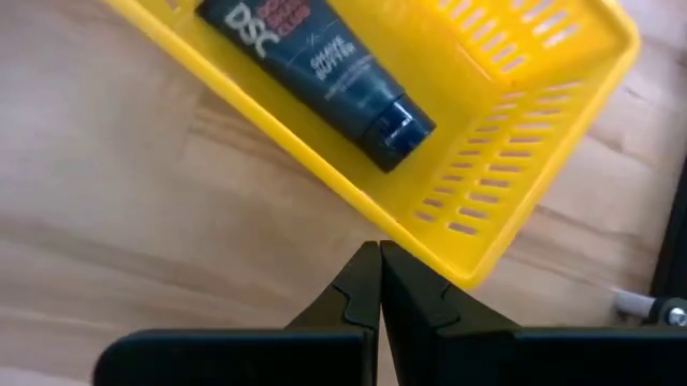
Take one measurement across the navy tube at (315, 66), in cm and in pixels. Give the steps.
Physical span: about 3.4 cm
Edge pixels: (293, 94), (348, 28)
Span in the image = sqrt((348 - 293)^2 + (94 - 28)^2) = 86 px
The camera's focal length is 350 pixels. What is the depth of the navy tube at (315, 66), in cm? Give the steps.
Distance from the camera = focal length * physical span / span in the image = 350 * 3.4 / 86 = 13.8 cm
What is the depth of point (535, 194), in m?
0.12
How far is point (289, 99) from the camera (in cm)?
14.9
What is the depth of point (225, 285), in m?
0.15
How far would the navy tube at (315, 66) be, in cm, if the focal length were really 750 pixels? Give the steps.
Distance from the camera = focal length * physical span / span in the image = 750 * 3.4 / 86 = 29.7 cm
